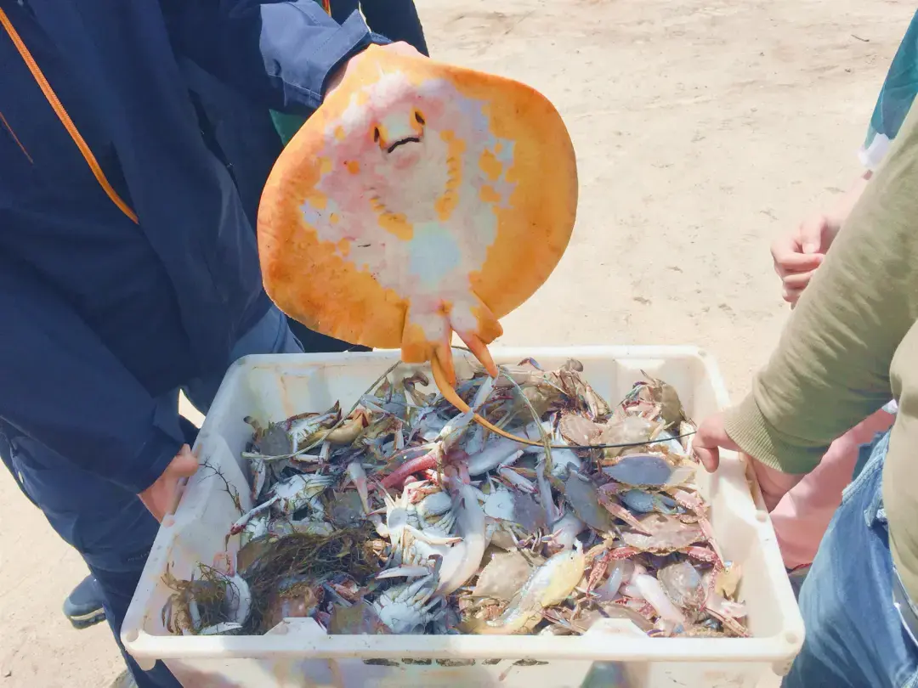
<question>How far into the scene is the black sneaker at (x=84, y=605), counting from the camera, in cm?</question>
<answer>143.8 cm.</answer>
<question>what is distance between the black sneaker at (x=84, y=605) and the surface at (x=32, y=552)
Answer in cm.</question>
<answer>19.3 cm.</answer>
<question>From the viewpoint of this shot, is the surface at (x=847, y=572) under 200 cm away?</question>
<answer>Yes.</answer>
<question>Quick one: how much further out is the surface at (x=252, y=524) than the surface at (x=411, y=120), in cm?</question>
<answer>29.3 cm.</answer>
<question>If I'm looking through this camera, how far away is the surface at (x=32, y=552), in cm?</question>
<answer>156.4 cm.</answer>
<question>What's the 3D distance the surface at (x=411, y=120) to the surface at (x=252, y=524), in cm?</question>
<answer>53.9 cm.</answer>
